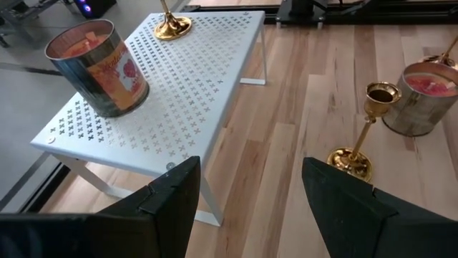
What would a ruler say the candle jar seen at (88, 53) is, lengthwise? (in centimetres) roughly 11.3 cm
What's the camera depth reading for the candle jar seen at (88, 53)? (in centimetres) roughly 22.5 cm
For the log: distance between the candle jar seen at (88, 53) and the gold holder seen at (346, 158)? (in centimetres) roughly 36.4 cm
I'd like to know the width of the candle jar seen at (88, 53). (in centimetres) roughly 7.0 cm
